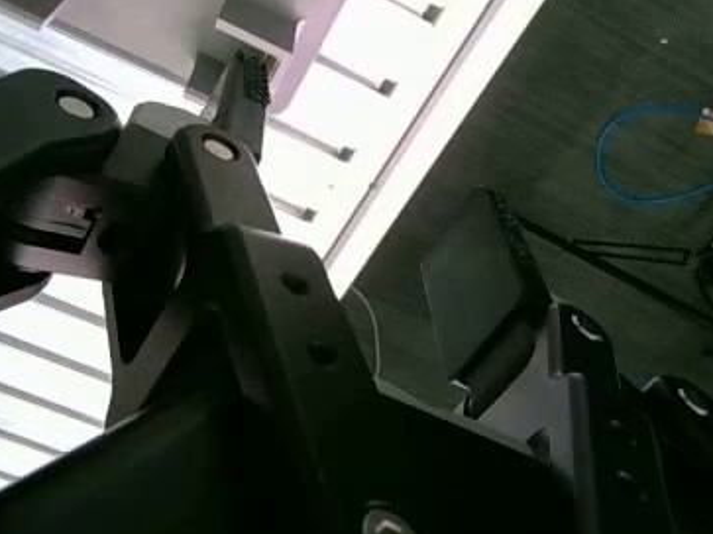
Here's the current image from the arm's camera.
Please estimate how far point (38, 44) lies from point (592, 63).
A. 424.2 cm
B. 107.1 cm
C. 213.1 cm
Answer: B
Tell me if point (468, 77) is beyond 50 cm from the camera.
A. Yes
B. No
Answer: B
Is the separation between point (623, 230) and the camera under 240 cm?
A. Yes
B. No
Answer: A
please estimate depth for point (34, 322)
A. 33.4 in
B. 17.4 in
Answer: B
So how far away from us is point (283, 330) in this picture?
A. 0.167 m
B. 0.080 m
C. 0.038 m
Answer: B
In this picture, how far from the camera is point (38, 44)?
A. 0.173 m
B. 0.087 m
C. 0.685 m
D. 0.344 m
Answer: D
